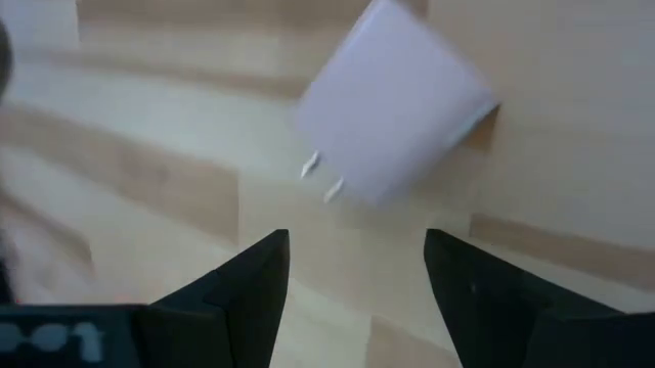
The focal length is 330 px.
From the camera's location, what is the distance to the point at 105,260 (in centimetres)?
24.2

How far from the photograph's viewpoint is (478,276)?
0.075 m

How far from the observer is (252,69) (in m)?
0.136

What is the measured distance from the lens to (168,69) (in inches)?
6.45

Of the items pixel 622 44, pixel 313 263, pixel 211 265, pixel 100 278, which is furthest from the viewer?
pixel 100 278

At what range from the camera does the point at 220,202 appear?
16.2cm

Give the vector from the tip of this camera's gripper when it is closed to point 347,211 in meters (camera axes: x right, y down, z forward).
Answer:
(-0.004, -0.010, 0.016)

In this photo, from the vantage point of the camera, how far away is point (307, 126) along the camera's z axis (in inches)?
3.78

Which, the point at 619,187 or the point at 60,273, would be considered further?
the point at 60,273

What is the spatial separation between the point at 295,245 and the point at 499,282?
0.292 feet

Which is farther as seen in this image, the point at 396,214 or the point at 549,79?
the point at 396,214

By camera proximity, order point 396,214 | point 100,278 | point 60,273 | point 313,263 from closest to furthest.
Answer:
point 396,214 < point 313,263 < point 100,278 < point 60,273

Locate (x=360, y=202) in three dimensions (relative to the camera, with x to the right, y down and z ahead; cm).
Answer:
(1.1, 0.6, 12.1)

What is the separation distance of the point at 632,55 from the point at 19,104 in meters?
0.381

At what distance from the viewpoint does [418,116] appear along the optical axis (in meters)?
0.084

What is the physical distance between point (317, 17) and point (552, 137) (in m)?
0.084

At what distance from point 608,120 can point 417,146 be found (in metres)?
0.047

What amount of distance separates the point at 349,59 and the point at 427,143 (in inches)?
1.17

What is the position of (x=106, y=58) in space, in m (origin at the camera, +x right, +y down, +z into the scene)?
(-0.130, -0.075, 0.191)

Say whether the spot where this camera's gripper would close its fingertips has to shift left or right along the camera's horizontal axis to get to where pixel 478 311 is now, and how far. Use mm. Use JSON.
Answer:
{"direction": "right", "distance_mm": 24}

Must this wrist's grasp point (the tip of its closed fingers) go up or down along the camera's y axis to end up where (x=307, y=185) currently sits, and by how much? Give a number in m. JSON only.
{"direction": "up", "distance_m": 0.020}

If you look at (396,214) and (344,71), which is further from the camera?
(396,214)

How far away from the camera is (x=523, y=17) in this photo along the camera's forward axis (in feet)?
0.281

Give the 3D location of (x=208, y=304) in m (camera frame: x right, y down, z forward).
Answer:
(-0.022, 0.021, 0.060)

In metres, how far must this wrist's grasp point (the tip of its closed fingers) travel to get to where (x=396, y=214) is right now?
0.017

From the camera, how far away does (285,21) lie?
124 millimetres

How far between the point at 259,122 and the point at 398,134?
0.073 metres
